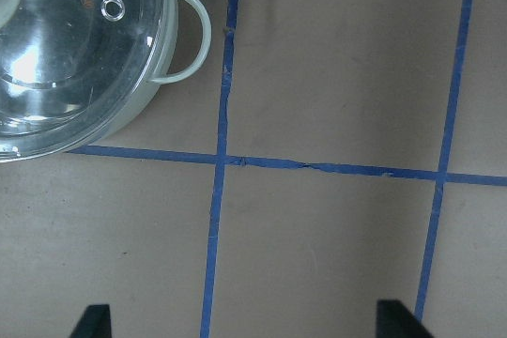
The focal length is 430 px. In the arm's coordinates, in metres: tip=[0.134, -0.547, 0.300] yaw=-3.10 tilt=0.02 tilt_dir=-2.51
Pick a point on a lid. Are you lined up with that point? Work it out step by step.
Lid: at (47, 84)
Going straight down, the gripper lands at: (216, 185)
Gap right in the picture ≈ -0.148 m
Gap up in the picture ≈ 0.103 m
Picture right, in the arm's axes = (cos(yaw), sin(yaw)) = (cos(-3.10), sin(-3.10)) = (-0.999, -0.042)
Picture up, in the arm's axes = (-sin(yaw), cos(yaw)) = (0.042, -0.999)
Move = gap right × picture right + gap up × picture up = -0.148 × (-0.999, -0.042) + 0.103 × (0.042, -0.999) = (0.152, -0.097) m
New position = tip + move = (0.134, -0.547) + (0.152, -0.097) = (0.286, -0.644) m
Length of the move = √(0.152² + (-0.097)²) = 0.180 m
Lined up (within 0.02 m)? 0.180 ≥ 0.02, so no
